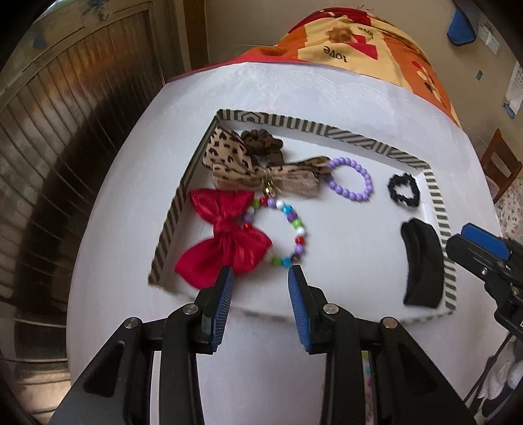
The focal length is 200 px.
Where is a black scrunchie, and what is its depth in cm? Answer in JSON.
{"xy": [396, 180], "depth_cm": 23.8}
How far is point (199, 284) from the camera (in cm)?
15.2
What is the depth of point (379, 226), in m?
0.214
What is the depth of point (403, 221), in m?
0.220
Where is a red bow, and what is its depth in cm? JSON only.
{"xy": [235, 247], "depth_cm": 17.1}
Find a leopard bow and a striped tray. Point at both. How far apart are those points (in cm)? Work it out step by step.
Leopard bow: pixel (226, 155), depth: about 19.2 cm
Striped tray: pixel (367, 298), depth: about 17.7 cm
Gap in the image plane: about 20.7 cm
Depth gap = 19.2 - 17.7 = 1.5 cm
Straight-line distance = sqrt(gap in the image plane^2 + depth gap^2) = sqrt(20.7^2 + 1.5^2) = 20.8 cm
